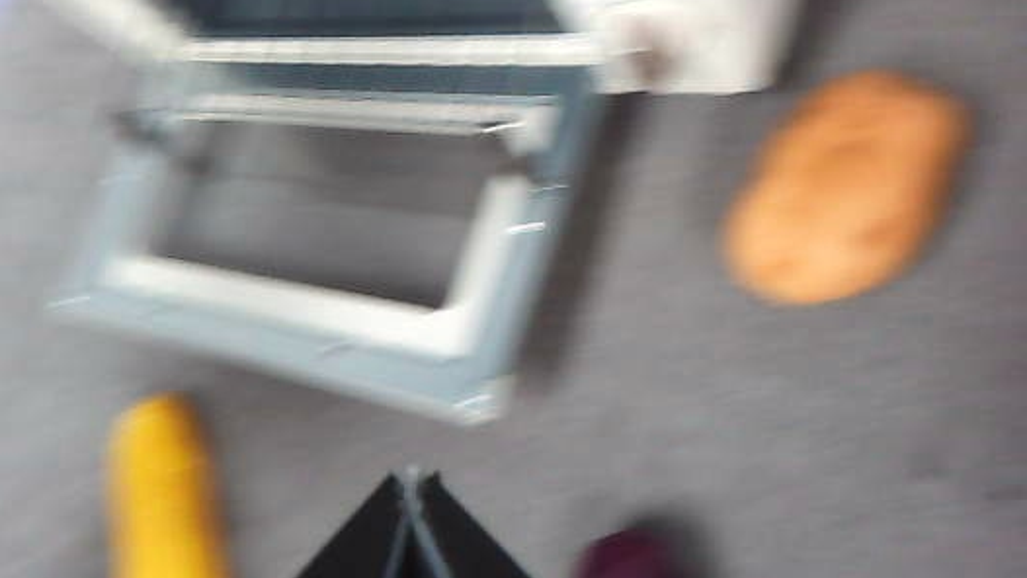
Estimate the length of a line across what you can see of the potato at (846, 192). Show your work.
Physical span ≈ 9.2 cm
Edge pixels: (786, 303), (910, 77)
Span in the image = sqrt((910 - 786)^2 + (303 - 77)^2) = 258 px
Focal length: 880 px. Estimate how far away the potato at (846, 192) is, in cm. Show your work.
Distance from the camera = focal length * physical span / span in the image = 880 * 9.2 / 258 = 31.4 cm
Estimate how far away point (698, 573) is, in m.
0.35
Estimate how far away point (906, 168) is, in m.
0.30
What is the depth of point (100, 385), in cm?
55.3
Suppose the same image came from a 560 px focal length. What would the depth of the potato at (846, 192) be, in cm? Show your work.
Distance from the camera = focal length * physical span / span in the image = 560 * 9.2 / 258 = 20.0 cm
